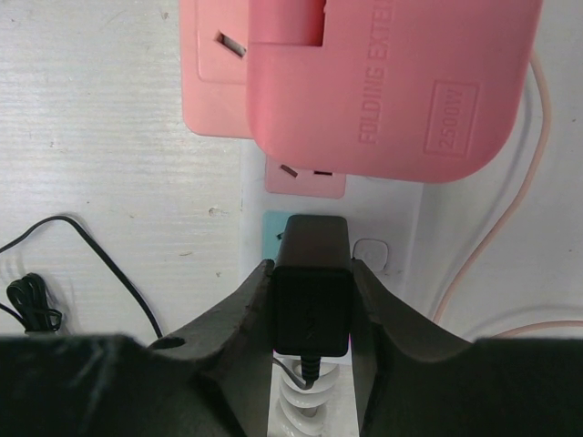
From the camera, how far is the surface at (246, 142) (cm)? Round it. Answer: About 19 cm.
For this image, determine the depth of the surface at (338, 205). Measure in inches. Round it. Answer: About 8 in.
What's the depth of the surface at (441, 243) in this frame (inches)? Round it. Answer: About 8 in.
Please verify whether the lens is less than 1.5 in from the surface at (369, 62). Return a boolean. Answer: False
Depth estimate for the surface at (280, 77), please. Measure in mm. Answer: About 96 mm.
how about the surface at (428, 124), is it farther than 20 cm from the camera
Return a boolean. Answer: False
